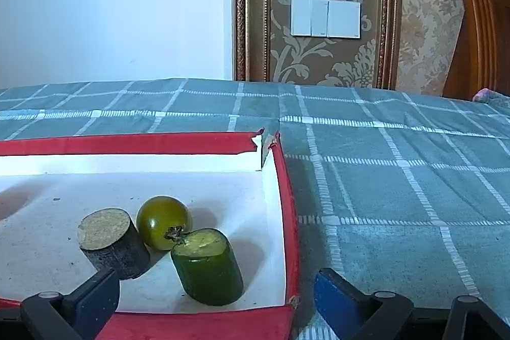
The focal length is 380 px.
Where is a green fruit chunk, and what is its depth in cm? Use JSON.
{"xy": [205, 263], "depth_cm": 18.4}
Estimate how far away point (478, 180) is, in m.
0.31
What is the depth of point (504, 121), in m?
0.47
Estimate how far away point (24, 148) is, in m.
0.32
